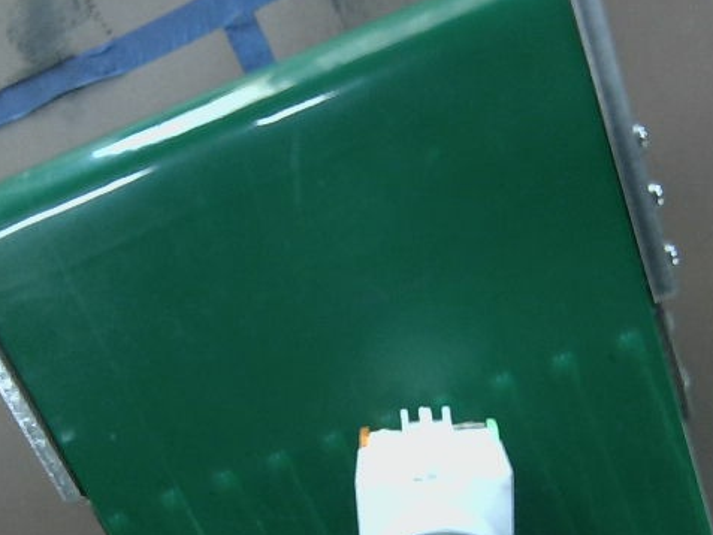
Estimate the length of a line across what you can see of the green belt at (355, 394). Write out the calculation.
Actual size ~ 15.4 cm
Edge pixels: (58, 480), (658, 308)
Size in the image = sqrt((658 - 58)**2 + (480 - 308)**2) = 624 px
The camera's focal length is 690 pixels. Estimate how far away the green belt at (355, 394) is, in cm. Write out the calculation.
Depth = focal length * actual size / size in the image = 690 * 15.4 / 624 = 17.0 cm
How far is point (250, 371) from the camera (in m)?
0.168
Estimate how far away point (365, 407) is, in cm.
17.0
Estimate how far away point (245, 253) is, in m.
0.159
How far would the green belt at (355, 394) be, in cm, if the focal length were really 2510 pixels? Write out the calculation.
Depth = focal length * actual size / size in the image = 2510 * 15.4 / 624 = 61.9 cm
